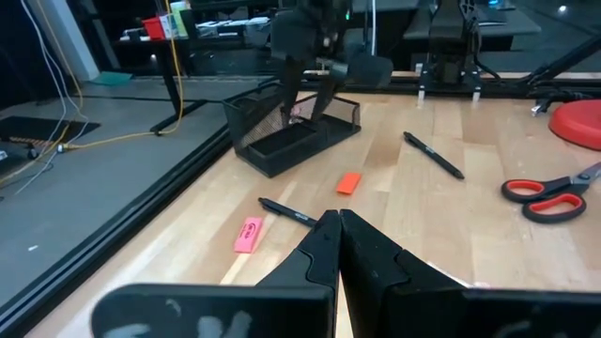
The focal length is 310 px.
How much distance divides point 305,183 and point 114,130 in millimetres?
2995

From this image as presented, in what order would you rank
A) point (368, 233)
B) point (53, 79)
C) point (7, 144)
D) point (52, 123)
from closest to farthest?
point (368, 233) → point (7, 144) → point (52, 123) → point (53, 79)

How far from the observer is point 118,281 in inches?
12.60

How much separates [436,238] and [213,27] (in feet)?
7.475

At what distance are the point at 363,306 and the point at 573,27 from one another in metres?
4.043

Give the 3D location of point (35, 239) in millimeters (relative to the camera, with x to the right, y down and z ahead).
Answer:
(-1470, 374, 1648)

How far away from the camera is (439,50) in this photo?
0.620 metres

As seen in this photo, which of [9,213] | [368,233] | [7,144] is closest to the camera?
[368,233]

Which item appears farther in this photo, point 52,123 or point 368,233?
point 52,123

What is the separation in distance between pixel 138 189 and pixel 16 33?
2.932 m

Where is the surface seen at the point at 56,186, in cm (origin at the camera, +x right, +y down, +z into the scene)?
(-171.6, 10.2, 209.1)

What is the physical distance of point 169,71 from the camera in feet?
8.691

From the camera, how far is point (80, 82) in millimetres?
4012

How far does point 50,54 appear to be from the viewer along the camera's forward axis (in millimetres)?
3607

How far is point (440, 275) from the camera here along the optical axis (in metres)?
0.062

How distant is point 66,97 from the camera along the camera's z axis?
12.350 feet

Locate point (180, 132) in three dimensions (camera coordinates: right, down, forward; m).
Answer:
(-1.059, -0.337, 2.620)

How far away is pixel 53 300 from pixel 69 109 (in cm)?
406.4

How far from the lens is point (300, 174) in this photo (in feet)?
1.502

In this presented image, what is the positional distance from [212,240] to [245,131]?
0.605 ft

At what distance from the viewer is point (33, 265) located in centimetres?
149.7

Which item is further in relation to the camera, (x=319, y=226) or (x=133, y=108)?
(x=133, y=108)

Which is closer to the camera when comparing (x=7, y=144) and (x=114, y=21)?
(x=7, y=144)
